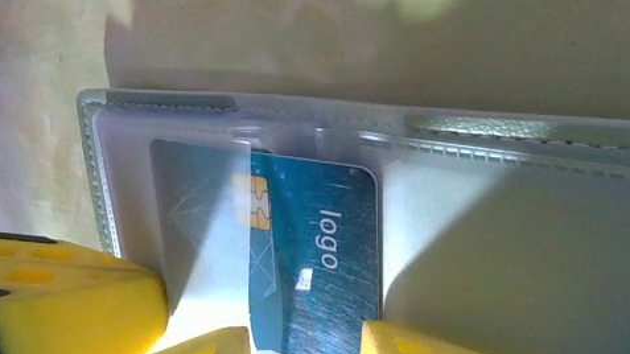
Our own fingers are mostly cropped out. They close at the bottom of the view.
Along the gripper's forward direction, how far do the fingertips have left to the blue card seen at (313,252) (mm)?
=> 10 millimeters.
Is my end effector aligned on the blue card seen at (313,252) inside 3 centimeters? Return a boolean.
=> true
